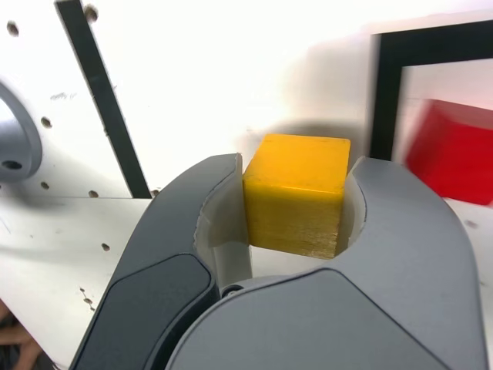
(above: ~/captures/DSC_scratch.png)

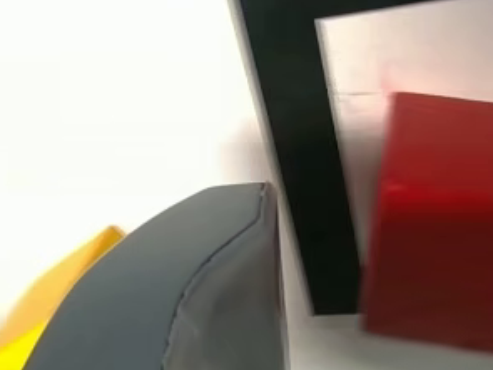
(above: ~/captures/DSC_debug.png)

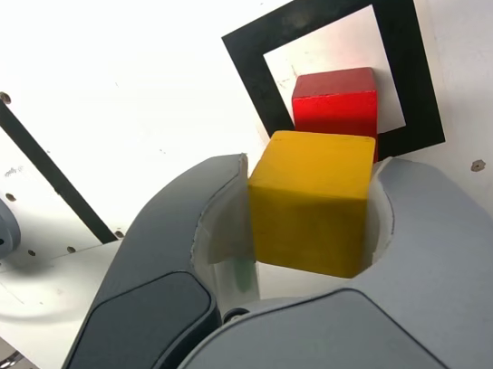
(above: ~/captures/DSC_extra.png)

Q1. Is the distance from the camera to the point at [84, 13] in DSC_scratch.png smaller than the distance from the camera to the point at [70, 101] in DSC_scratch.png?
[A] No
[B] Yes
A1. B

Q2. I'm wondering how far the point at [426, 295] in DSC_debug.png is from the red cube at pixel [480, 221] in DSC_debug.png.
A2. 21 millimetres

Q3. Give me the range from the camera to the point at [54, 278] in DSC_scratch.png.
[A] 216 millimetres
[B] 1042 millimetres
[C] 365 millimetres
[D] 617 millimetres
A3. C

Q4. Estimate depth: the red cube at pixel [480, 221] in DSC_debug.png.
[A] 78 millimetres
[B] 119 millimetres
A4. B

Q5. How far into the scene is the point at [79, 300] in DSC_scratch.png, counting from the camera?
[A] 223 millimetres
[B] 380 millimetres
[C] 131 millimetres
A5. B

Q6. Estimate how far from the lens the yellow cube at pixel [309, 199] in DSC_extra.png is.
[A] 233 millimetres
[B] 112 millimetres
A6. B

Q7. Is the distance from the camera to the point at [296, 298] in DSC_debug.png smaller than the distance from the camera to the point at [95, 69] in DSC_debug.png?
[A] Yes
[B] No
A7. B

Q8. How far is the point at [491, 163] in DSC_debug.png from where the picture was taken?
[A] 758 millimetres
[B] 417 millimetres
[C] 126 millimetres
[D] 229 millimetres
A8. C

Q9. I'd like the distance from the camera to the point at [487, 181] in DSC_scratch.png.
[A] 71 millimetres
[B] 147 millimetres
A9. B

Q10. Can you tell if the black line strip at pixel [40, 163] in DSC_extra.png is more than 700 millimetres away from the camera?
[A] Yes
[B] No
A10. B

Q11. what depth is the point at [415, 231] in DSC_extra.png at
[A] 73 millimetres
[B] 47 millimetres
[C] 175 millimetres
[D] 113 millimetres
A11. A

